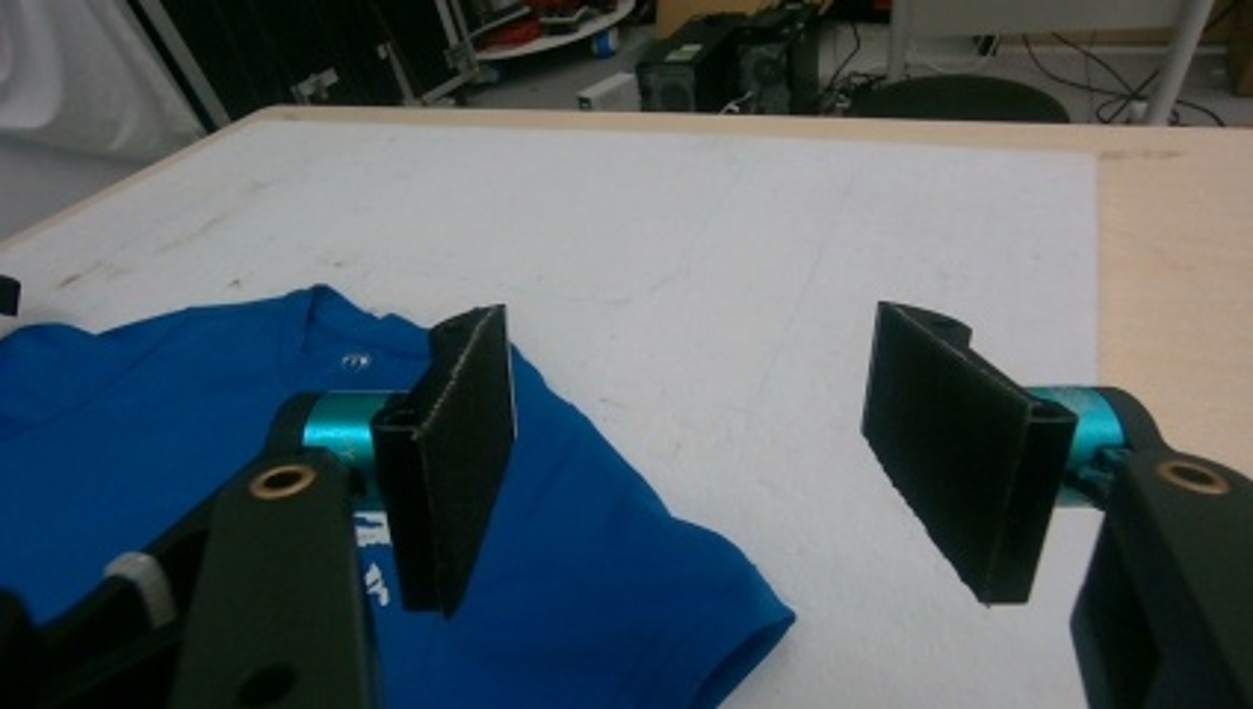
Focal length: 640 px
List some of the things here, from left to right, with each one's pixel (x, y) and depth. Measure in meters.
- blue t-shirt: [586, 589], 0.211 m
- white box: [619, 93], 1.898 m
- black electronic device: [692, 69], 1.566 m
- black electronic device: [778, 48], 1.613 m
- black stool: [958, 96], 0.937 m

